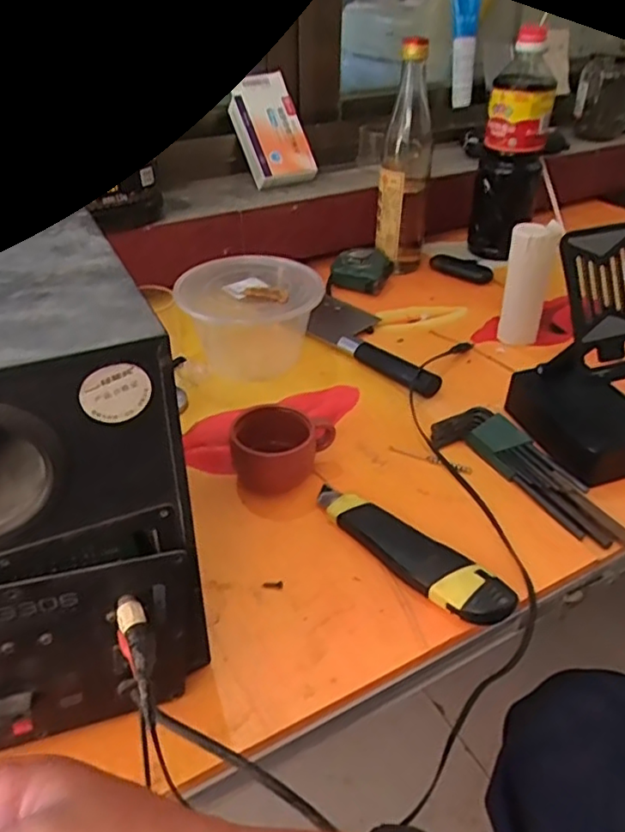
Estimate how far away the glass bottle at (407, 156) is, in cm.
75.2
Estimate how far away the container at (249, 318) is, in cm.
64.0
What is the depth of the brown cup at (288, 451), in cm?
49.2
